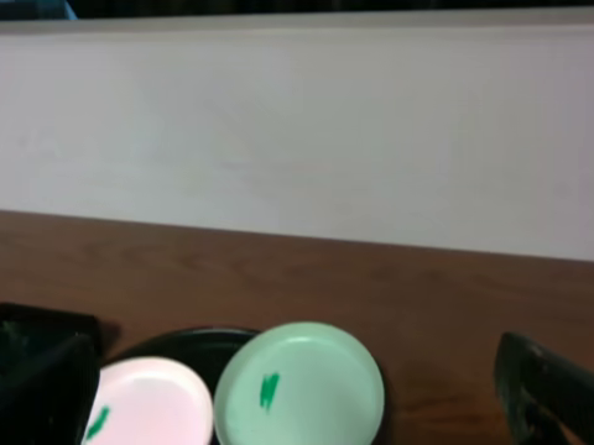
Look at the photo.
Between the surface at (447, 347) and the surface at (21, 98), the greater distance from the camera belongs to the surface at (21, 98).
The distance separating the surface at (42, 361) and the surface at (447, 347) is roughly 53 centimeters.
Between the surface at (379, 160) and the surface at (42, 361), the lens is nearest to the surface at (42, 361).
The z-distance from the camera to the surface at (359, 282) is 65 centimeters.
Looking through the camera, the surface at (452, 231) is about 69 centimeters away.
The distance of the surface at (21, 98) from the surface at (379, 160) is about 66 centimeters.
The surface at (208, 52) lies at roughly 61 centimeters from the camera.
